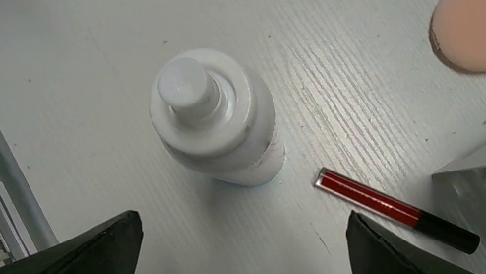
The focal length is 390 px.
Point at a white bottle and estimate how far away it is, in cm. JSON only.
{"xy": [212, 108], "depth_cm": 11.2}
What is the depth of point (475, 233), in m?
0.239
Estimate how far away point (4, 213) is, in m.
0.270
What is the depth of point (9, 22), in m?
0.278
